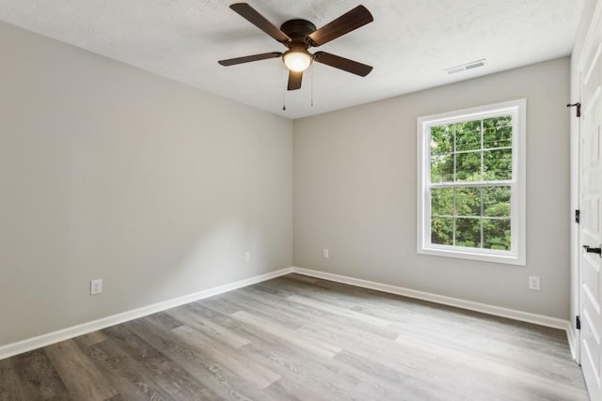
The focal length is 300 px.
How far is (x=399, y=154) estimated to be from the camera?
377cm

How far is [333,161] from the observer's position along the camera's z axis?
4.41 meters

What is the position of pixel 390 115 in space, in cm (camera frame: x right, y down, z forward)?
(115, -108, 383)

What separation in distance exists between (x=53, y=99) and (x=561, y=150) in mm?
4470

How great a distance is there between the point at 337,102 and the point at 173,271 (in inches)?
115

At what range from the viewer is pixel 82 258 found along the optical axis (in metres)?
2.67

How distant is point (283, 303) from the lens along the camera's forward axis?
3.42m

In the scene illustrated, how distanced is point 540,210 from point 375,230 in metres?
1.74

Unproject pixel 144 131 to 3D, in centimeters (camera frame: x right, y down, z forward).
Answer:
(-161, -71, 310)

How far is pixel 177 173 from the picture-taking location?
3.38m

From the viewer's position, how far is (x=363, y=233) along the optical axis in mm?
4102

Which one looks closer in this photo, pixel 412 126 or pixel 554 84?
pixel 554 84

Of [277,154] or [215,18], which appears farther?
[277,154]

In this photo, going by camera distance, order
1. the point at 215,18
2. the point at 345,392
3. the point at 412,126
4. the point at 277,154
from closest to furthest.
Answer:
the point at 345,392 < the point at 215,18 < the point at 412,126 < the point at 277,154

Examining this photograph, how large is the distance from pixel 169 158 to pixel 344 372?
2.70 metres

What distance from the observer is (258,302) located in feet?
11.3

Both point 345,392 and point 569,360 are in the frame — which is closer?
point 345,392

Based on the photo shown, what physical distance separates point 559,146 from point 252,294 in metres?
3.55

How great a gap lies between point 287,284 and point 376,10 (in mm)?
3334

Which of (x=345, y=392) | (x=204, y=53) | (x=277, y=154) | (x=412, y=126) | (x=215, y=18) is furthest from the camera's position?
(x=277, y=154)

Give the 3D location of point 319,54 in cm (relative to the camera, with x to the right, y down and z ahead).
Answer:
(14, -109, 224)

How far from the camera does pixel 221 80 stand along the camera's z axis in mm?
3322

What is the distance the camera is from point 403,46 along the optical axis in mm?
2580
